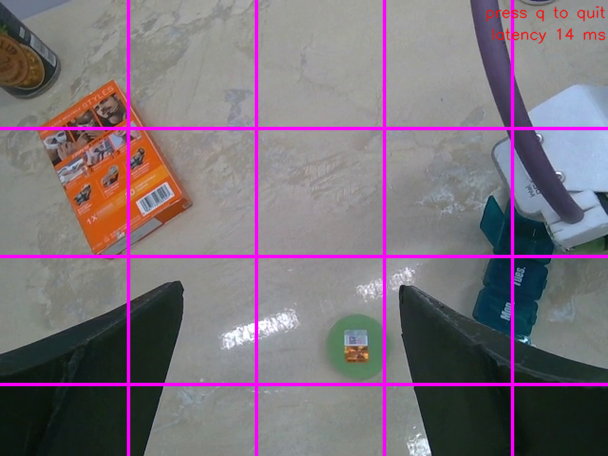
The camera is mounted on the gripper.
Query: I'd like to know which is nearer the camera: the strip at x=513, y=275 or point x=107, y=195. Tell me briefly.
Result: The strip at x=513, y=275, I think.
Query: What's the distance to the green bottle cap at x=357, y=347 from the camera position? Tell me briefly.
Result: 288 mm.
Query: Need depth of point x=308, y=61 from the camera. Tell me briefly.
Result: That's 402 mm.
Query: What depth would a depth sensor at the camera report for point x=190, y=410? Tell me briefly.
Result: Depth: 310 mm.
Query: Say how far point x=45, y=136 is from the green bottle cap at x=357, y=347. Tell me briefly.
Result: Best guess: 387 mm.
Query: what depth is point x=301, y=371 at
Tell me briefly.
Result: The camera is 307 mm from point x=301, y=371.
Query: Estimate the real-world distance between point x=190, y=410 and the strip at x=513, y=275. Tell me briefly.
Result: Roughly 284 mm in a straight line.
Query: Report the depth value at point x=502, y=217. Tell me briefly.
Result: Looks like 294 mm.
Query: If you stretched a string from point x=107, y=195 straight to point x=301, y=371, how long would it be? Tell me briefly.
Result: It's about 248 mm.
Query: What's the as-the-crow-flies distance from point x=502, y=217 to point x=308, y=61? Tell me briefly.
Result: Somewhere around 257 mm.
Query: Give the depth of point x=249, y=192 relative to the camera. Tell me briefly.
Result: Somewhere near 364 mm.
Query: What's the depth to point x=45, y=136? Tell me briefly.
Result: It's 390 mm away.
